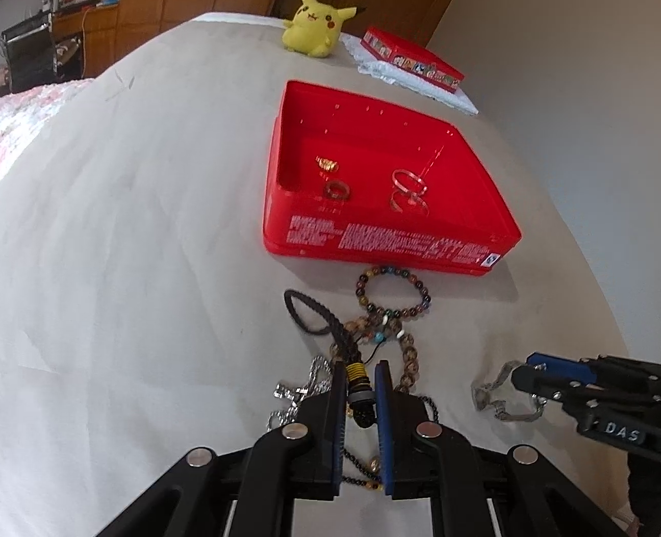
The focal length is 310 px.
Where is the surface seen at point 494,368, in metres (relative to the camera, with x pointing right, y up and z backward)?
(0.153, -0.093, -0.253)

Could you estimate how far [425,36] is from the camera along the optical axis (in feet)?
6.969

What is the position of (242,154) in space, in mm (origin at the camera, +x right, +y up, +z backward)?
(-101, 128, -327)

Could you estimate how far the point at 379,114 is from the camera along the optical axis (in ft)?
1.280

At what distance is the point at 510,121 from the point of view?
4.214ft

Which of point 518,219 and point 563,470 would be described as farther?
point 518,219

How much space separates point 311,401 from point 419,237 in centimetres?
19.8

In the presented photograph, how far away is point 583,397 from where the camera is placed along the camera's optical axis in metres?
0.125

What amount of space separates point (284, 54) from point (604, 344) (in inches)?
33.18

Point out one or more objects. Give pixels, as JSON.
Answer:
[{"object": "black cord pendant", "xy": [358, 386]}]

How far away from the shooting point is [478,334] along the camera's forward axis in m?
0.273

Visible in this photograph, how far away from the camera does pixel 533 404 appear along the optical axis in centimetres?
24.0

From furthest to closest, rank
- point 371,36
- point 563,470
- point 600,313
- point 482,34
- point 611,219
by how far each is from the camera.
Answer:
point 482,34 > point 611,219 > point 371,36 > point 600,313 > point 563,470

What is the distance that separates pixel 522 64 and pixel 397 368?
1759mm

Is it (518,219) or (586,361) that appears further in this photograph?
(518,219)

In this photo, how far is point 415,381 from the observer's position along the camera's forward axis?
22.6cm

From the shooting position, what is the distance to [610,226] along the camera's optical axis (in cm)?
77.8

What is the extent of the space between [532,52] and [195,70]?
5.257 ft
